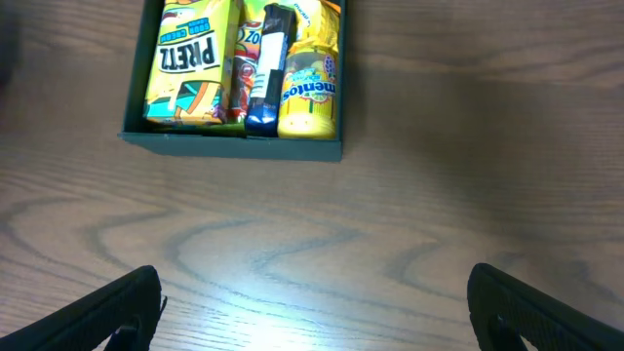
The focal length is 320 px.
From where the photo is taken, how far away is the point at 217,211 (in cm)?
34.2

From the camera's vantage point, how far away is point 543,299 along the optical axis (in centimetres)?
6.9

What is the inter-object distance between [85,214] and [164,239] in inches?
3.95

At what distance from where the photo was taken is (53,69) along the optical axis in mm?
392

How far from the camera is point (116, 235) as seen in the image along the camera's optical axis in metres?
0.35

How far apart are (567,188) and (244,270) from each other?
1.112 feet

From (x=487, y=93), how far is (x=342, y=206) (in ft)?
0.65

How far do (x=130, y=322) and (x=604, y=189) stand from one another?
1.348 ft

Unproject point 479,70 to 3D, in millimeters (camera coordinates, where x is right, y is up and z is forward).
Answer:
(186, 113, 344)

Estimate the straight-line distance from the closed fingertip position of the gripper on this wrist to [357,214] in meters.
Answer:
0.24

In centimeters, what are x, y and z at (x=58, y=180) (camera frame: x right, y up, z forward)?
(-29.1, -0.8, 36.5)

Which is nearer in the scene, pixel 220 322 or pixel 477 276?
pixel 477 276

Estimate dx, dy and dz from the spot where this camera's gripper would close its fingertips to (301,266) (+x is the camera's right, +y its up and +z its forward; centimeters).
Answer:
(-0.7, -6.0, 23.0)

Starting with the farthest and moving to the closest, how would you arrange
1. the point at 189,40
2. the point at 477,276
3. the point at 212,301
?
1. the point at 212,301
2. the point at 189,40
3. the point at 477,276

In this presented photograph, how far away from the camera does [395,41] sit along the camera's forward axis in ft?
1.18

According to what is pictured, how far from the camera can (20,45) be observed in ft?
1.32

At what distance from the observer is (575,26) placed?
1.125 feet

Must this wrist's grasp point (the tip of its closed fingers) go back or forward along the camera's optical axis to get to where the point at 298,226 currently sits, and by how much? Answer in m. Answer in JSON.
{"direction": "forward", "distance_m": 0.237}

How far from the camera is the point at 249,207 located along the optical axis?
340mm

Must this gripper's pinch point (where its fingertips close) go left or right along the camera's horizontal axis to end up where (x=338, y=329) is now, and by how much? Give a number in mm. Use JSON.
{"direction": "right", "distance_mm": 29}

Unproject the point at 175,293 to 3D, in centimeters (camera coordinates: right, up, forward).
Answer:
(-14.1, -12.6, 33.0)

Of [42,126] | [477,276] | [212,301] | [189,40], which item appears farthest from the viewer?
[42,126]

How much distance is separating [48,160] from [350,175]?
13.98 inches

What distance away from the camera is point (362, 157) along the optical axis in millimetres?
339

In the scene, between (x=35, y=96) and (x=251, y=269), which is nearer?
(x=251, y=269)

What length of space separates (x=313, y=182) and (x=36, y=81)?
1.217 feet

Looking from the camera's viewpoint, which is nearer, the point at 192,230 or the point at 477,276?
the point at 477,276
